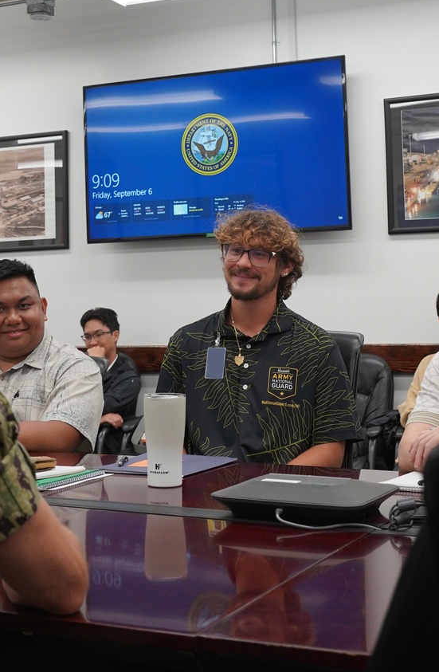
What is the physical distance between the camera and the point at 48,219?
5762 millimetres

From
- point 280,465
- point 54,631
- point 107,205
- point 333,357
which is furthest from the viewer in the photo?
point 107,205

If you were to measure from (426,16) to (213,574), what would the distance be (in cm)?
419

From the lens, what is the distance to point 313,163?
513 cm

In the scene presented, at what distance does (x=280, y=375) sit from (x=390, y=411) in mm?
1602

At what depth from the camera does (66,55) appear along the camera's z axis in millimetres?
5733

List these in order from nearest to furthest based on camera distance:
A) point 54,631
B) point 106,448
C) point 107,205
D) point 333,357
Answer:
point 54,631
point 333,357
point 106,448
point 107,205

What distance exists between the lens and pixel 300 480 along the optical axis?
6.70 ft

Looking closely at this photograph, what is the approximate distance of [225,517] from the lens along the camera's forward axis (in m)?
1.84

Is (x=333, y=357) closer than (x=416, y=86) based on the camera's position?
Yes

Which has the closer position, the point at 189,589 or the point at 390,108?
the point at 189,589

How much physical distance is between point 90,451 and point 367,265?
96.5 inches

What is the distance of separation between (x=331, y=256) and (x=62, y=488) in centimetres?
325

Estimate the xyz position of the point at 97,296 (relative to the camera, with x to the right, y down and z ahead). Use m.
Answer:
(-0.70, -0.23, 5.65)

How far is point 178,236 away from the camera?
5.42 meters

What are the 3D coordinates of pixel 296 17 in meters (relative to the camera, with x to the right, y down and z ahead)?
(0.41, -1.70, 5.24)

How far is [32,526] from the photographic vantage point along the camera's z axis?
1.18 m

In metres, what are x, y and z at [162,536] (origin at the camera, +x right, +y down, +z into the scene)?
(-0.10, 0.34, 1.69)

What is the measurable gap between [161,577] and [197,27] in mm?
4512

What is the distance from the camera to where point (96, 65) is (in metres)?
5.67

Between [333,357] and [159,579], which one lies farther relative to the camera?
[333,357]

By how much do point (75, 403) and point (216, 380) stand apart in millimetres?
431

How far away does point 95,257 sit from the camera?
5665 mm
